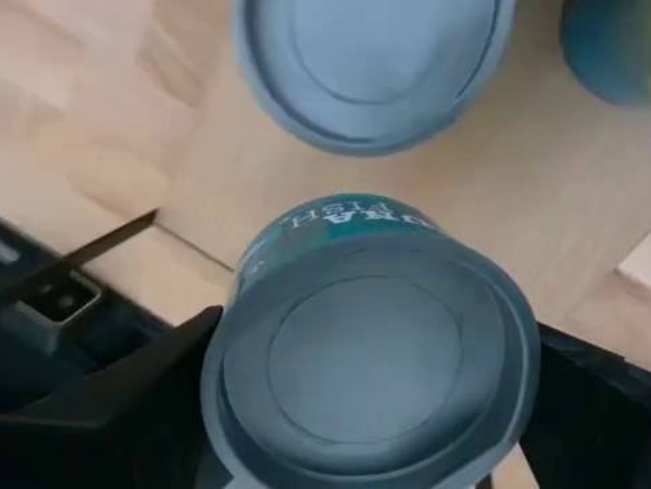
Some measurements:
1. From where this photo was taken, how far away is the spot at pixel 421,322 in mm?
about 83 mm
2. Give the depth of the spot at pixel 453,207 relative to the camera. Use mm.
about 192 mm
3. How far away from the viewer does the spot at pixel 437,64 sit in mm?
about 101 mm
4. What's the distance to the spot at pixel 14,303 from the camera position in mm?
about 268 mm
